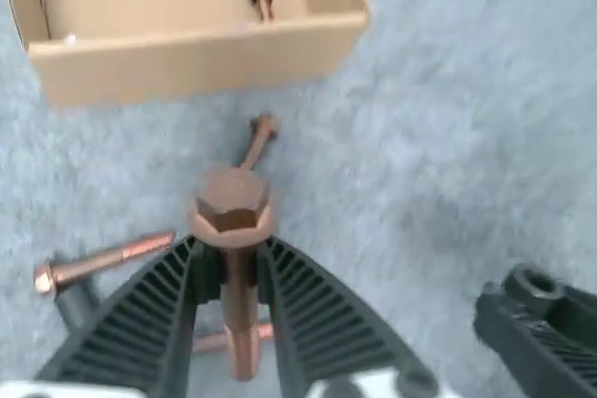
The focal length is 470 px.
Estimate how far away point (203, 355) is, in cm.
26.3
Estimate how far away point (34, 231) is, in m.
0.268
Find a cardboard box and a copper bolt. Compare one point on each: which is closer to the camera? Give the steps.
Cardboard box: at (201, 69), depth ≈ 28.1 cm
Copper bolt: at (233, 210), depth ≈ 10.6 cm
Compare the depths: 10.6 < 28.1
Closer: copper bolt
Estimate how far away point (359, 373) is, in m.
0.078
